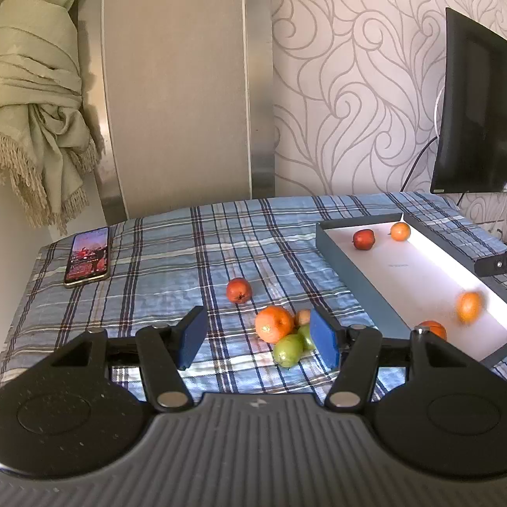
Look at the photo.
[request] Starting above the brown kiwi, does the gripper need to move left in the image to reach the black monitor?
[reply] No.
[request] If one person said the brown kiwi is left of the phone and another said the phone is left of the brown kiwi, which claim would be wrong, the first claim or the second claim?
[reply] The first claim.
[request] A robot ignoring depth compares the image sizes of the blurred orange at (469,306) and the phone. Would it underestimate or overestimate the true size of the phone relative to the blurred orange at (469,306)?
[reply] Underestimate.
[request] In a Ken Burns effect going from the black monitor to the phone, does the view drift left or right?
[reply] Left.
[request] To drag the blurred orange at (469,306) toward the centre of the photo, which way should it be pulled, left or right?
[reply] Left.
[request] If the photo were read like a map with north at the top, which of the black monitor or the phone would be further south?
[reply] The phone.
